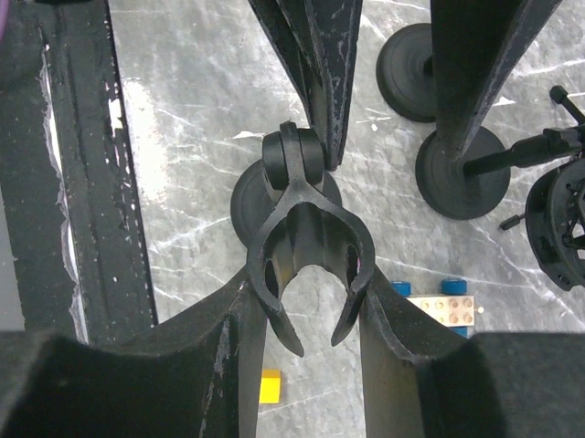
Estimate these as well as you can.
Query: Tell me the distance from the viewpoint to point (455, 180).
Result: 417 millimetres.
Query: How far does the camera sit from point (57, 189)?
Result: 407 millimetres.
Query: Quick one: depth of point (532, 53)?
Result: 446 millimetres.
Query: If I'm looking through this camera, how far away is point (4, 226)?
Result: 403 millimetres.
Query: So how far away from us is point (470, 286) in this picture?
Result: 433 millimetres.
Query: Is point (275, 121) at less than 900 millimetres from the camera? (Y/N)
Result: Y.
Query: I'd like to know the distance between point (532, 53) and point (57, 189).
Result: 544 millimetres.
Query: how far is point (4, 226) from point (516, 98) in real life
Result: 562 millimetres.
